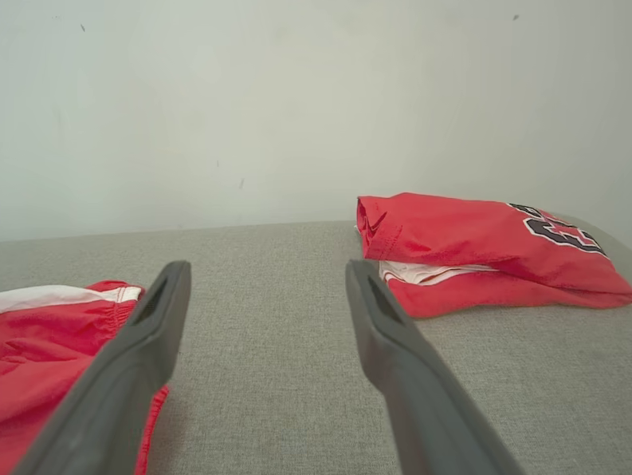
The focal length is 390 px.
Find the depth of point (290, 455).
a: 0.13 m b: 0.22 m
b
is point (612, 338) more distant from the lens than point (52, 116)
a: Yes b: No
b
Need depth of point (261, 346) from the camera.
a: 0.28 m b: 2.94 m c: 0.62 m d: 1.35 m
a
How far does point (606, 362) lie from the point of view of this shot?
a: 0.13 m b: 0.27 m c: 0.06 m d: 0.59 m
b
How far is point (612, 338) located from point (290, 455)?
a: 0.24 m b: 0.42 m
a
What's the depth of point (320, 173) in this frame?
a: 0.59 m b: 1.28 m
a
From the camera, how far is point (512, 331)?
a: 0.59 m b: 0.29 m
b
